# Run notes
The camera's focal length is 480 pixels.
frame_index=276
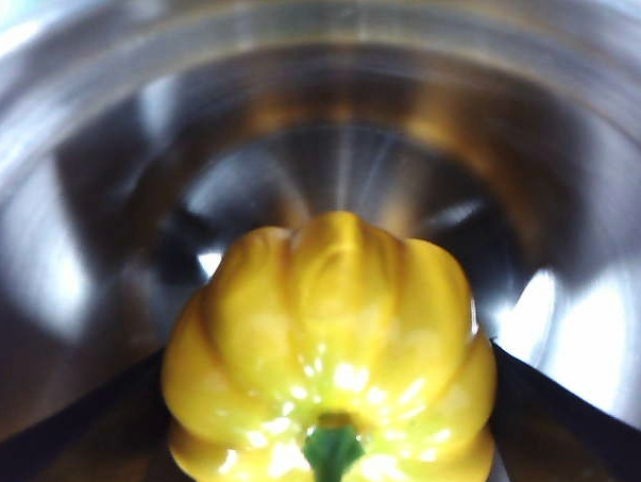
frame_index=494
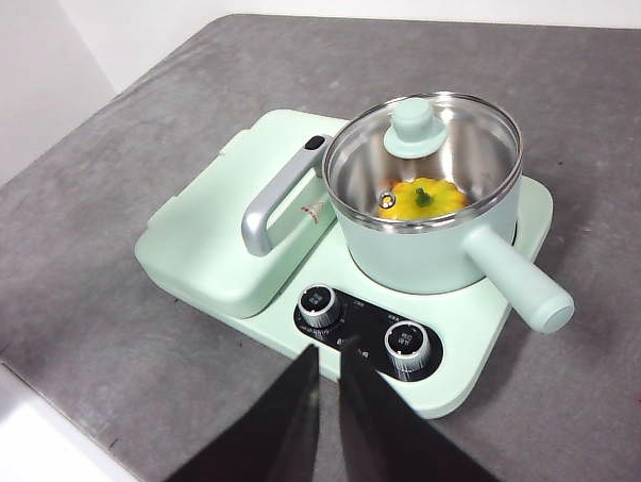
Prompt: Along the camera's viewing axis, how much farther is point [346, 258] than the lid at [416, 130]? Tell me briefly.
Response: Roughly 90 millimeters.

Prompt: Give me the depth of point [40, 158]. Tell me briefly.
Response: 848 millimeters, roughly.

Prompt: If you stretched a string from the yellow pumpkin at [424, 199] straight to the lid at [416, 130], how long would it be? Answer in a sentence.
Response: They're about 62 millimeters apart.

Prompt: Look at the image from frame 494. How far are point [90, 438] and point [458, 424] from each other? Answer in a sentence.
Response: I get 341 millimeters.

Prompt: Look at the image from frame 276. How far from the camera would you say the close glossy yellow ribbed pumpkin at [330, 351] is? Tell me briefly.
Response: 90 millimeters, roughly.

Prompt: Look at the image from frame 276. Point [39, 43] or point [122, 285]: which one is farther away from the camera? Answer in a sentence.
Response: That's point [122, 285].

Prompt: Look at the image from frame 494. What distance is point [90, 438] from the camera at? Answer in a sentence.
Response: It's roughly 460 millimeters from the lens.

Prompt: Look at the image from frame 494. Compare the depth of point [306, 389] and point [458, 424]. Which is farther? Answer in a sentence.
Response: Point [458, 424] is further away.

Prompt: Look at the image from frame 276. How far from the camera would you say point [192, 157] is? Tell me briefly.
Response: 133 millimeters or so.

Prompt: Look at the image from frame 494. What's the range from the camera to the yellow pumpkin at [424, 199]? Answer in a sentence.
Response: Its depth is about 397 millimeters.

